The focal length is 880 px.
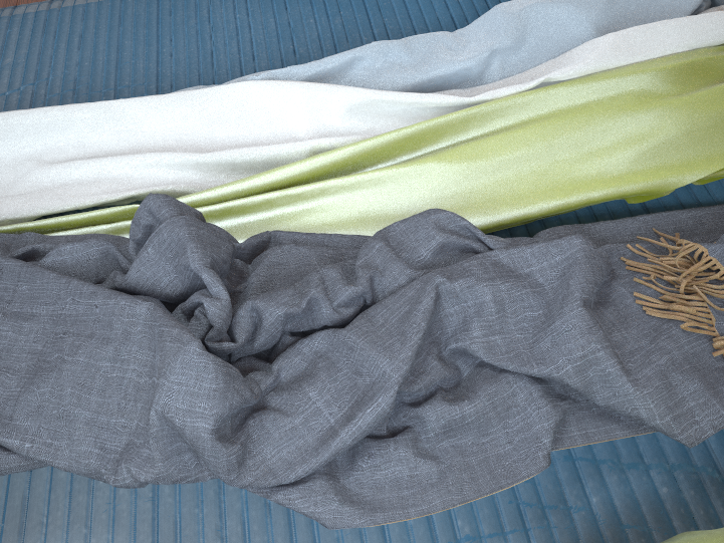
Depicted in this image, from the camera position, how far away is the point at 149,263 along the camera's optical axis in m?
1.11

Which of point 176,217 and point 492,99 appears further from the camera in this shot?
point 492,99

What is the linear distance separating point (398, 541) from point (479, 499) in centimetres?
11

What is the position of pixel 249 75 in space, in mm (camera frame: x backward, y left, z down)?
(-1526, 200, -347)

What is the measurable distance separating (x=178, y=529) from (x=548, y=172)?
2.30 ft

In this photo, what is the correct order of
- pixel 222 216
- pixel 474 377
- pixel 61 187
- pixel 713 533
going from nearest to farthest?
pixel 713 533 → pixel 474 377 → pixel 222 216 → pixel 61 187

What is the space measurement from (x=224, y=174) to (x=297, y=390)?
0.50 meters

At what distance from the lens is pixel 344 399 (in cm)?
103

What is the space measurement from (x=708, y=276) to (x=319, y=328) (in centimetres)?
51

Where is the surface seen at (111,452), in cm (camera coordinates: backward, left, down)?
(-101, 28, 20)

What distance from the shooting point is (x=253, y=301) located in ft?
3.48

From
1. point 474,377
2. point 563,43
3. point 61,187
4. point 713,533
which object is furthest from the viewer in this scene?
point 563,43

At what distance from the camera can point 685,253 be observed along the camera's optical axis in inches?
45.1

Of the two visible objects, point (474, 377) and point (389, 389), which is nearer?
point (389, 389)

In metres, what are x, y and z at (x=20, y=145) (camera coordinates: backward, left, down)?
(-1.46, 0.58, -0.21)

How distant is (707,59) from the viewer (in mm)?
1391

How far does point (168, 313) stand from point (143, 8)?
39.3 inches

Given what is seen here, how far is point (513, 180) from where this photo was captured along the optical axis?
4.26 ft

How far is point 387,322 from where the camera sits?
3.51 feet

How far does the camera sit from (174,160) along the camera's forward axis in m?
1.40

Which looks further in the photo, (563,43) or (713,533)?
(563,43)

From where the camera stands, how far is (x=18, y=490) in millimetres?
1133

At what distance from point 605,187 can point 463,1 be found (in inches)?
25.1
